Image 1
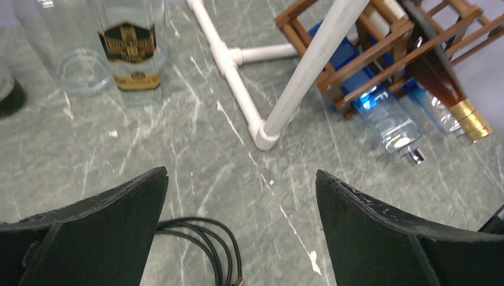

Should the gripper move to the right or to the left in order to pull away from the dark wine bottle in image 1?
Left.
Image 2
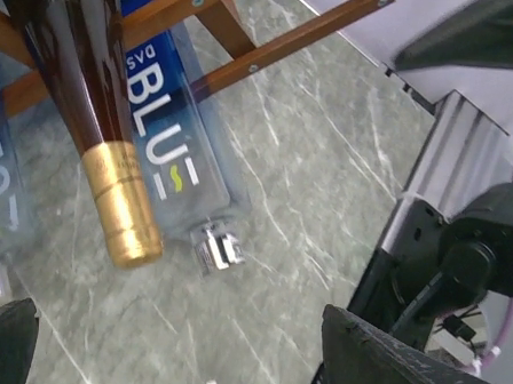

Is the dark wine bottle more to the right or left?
Left.
